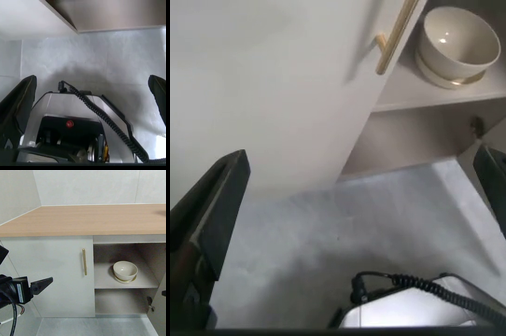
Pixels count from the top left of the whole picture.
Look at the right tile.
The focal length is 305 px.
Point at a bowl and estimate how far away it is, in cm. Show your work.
Pixel: (459, 41)
Edges: (420, 35), (499, 55)
Span in the image = √((499 - 420)² + (55 - 35)²) = 81 px
Physical span ≈ 15.1 cm
Depth = focal length × physical span / span in the image = 305 × 15.1 / 81 = 56.9 cm
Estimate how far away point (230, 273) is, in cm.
74.0
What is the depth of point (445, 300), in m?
0.57
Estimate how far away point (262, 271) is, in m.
0.76
